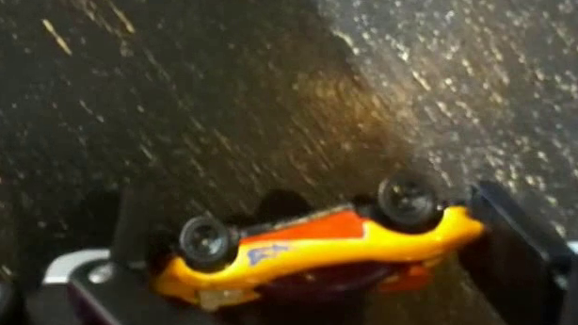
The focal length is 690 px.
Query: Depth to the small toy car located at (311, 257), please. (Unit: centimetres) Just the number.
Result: 14.9
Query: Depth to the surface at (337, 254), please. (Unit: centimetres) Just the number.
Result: 14.9
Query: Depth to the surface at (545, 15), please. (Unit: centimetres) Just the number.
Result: 21.0
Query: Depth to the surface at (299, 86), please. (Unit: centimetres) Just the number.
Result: 18.3
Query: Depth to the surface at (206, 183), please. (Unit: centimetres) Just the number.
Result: 17.5
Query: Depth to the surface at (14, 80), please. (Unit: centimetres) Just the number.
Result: 15.7
